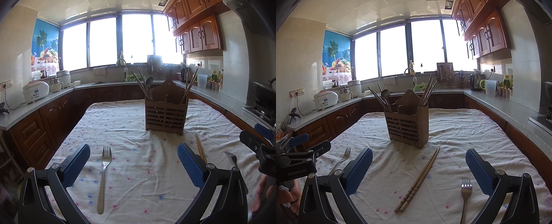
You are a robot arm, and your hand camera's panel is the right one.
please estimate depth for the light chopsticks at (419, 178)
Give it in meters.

0.228 m

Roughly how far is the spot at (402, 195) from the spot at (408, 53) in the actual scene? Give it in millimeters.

2178 mm

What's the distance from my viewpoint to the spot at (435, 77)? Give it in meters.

1.769 m

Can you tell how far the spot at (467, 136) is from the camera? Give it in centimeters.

38.5 cm

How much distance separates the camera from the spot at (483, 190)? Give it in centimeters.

5.8 cm

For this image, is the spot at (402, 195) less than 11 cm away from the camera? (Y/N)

N

